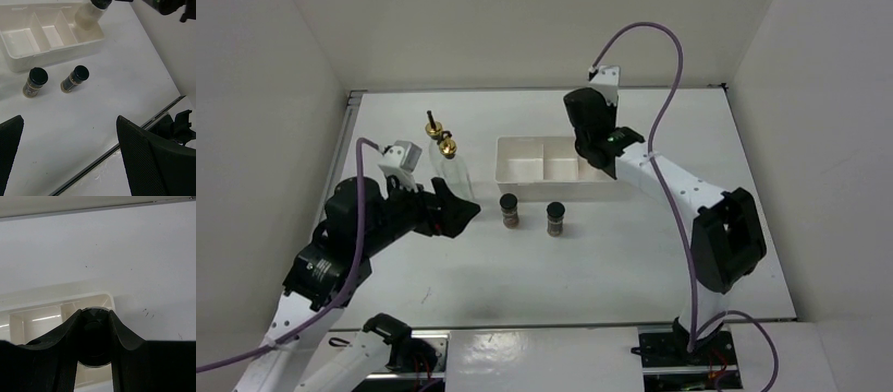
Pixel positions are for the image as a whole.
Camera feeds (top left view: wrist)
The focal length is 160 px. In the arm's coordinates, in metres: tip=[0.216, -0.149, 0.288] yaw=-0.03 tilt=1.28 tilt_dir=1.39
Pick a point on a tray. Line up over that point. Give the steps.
Tray: pixel (52, 52)
Going straight down, the gripper lands at: (22, 142)
Offset right in the image: about 0.036 m
Offset up in the image: about 0.216 m
Image right, in the arm's axes = (cos(yaw), sin(yaw)) = (cos(-0.03), sin(-0.03)) = (1.000, -0.030)
Image up, in the arm's axes = (-sin(yaw), cos(yaw)) = (0.030, 1.000)
Move = offset right * image right + offset up * image up = 0.036 * (1.000, -0.030) + 0.216 * (0.030, 1.000) = (0.042, 0.215) m
New position = tip + move = (0.216, -0.149) + (0.042, 0.215) = (0.258, 0.066) m
Length of the move = sqrt(0.042^2 + 0.215^2) = 0.219 m
Lined up already (within 0.02 m)? 0.219 >= 0.02, so no
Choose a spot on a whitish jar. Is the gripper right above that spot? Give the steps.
Whitish jar: pixel (87, 18)
Going straight down, the gripper lands at: (22, 142)
Offset right in the image: about 0.115 m
Offset up in the image: about 0.324 m
Image right, in the arm's axes = (cos(yaw), sin(yaw)) = (cos(-0.03), sin(-0.03)) = (1.000, -0.030)
Image up, in the arm's axes = (-sin(yaw), cos(yaw)) = (0.030, 1.000)
Move = offset right * image right + offset up * image up = 0.115 * (1.000, -0.030) + 0.324 * (0.030, 1.000) = (0.125, 0.321) m
New position = tip + move = (0.216, -0.149) + (0.125, 0.321) = (0.341, 0.172) m
Length of the move = sqrt(0.125^2 + 0.321^2) = 0.344 m
Lined up (within 0.02 m)? 0.344 >= 0.02, so no
